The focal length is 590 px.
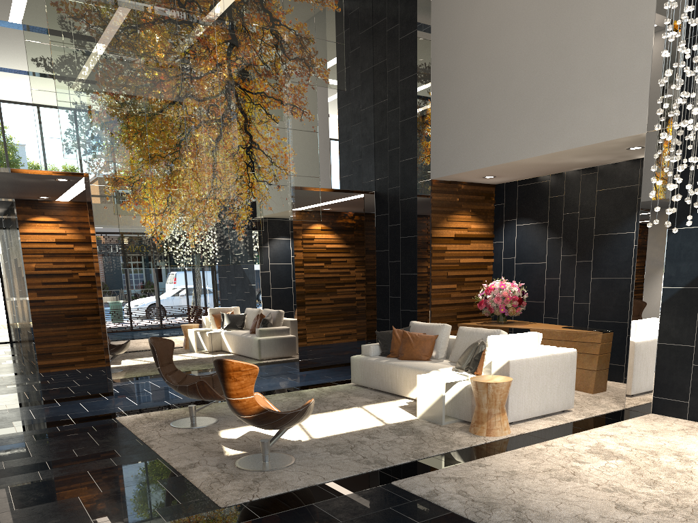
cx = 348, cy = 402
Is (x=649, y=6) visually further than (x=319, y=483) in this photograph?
Yes

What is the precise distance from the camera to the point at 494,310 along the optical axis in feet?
27.7

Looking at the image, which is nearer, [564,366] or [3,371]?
[564,366]

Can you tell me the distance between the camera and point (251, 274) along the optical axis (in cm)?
861

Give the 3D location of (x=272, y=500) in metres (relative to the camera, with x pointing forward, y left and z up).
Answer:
(4.06, 0.53, -0.68)

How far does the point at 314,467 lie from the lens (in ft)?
15.4

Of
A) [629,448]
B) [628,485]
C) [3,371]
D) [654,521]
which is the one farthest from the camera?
[3,371]

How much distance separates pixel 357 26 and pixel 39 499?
8.24m

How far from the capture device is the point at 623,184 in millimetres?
7382

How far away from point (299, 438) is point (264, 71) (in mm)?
4823

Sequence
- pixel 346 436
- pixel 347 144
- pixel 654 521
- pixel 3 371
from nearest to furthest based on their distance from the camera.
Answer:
pixel 654 521 < pixel 346 436 < pixel 347 144 < pixel 3 371

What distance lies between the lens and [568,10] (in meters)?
6.30

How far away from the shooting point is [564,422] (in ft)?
19.3

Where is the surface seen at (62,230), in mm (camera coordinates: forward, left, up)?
(9744, 4752, 2855)

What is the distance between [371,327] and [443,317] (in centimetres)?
157

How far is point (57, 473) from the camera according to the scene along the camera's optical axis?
4.75m

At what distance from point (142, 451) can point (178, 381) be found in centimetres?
113

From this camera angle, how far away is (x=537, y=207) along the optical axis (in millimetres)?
8496

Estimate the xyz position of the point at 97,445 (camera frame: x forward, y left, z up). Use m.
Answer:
(5.51, 2.35, -0.40)

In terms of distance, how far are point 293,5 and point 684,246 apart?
5.51m

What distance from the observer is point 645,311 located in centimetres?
604

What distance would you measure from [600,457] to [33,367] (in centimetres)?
975

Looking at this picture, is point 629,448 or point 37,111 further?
point 37,111
